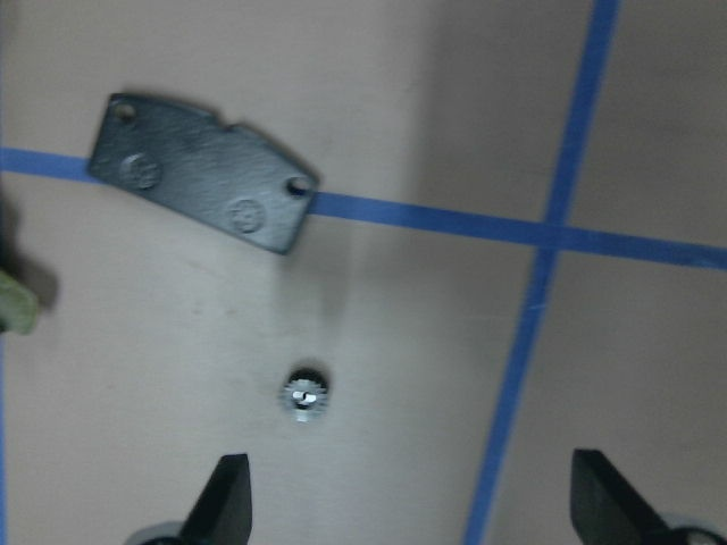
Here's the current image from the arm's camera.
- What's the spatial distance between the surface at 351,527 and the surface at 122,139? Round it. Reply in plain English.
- I'd say 0.21 m.
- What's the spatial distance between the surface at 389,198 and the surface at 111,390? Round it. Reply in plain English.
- I'd say 0.16 m.
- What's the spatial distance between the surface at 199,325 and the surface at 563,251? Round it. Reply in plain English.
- I'd say 0.17 m.
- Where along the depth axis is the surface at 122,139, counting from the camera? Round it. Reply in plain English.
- Depth: 0.21 m.
